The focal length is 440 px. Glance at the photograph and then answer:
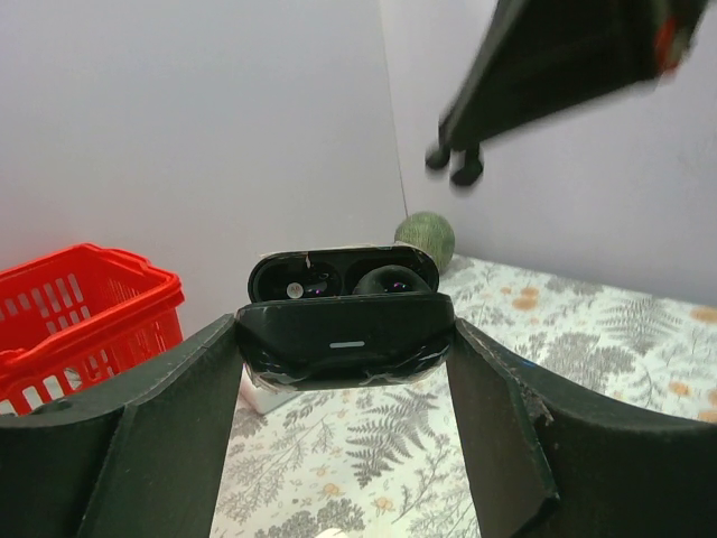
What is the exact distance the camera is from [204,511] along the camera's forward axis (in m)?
0.110

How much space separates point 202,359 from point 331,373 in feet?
0.123

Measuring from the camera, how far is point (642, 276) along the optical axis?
709 mm

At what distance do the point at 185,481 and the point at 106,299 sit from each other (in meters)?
0.594

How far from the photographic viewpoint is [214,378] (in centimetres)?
11.7

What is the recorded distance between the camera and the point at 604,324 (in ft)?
2.058

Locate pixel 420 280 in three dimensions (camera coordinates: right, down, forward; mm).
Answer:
(24, 3, 147)

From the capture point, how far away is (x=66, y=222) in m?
0.618

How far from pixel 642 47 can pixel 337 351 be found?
174mm

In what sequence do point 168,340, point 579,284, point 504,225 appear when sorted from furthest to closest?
point 504,225 > point 579,284 > point 168,340

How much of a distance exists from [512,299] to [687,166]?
0.305 meters

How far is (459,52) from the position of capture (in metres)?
0.789

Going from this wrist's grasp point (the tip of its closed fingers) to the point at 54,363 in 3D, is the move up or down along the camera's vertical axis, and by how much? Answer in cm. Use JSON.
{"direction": "down", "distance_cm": 5.5}

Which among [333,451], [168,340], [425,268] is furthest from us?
[333,451]

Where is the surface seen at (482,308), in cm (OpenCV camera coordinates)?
(21.9, 5.9, 72.6)

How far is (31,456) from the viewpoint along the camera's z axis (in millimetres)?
51

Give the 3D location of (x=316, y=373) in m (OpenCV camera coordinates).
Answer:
(-0.010, 0.029, 0.127)

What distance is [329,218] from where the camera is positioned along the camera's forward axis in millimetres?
914

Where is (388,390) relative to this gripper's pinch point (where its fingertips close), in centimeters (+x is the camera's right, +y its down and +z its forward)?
(5.3, 13.8, 43.5)

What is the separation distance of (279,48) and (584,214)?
597 millimetres

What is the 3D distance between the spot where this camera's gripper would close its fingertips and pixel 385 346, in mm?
26

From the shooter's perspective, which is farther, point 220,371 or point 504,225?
point 504,225

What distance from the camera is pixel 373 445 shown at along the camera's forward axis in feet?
1.648

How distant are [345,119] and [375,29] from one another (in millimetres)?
193

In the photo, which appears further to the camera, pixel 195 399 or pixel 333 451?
pixel 333 451

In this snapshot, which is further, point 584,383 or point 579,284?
point 579,284

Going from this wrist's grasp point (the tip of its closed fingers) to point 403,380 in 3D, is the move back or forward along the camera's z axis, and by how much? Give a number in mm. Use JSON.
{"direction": "back", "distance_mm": 18}
